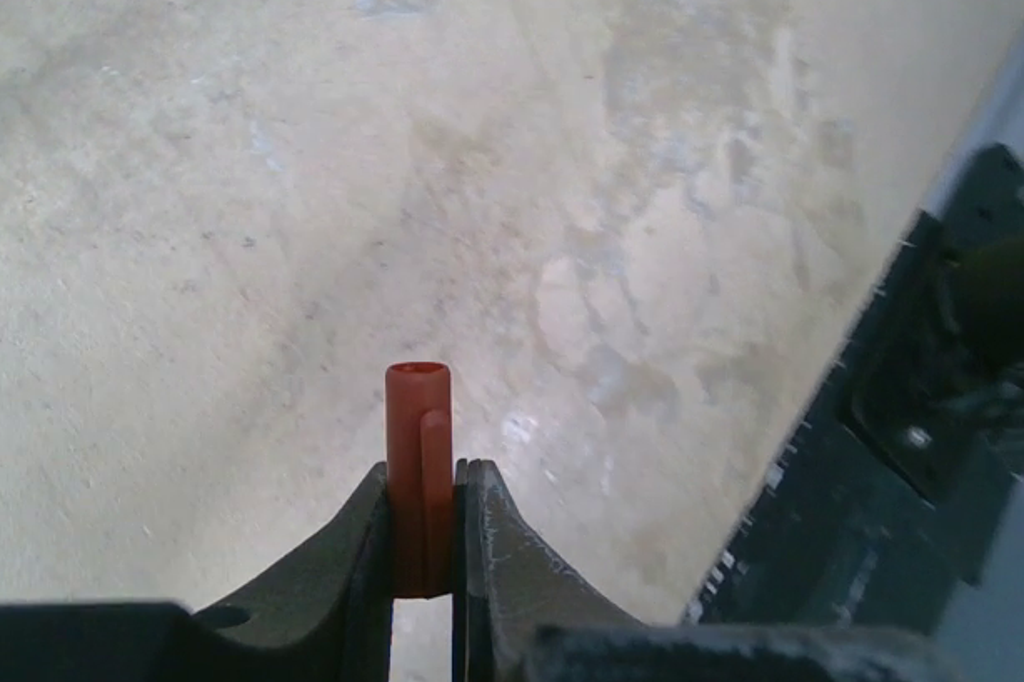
The overall length of the red marker cap works out to 3.8 centimeters.
The red marker cap has a width of 1.0 centimeters.
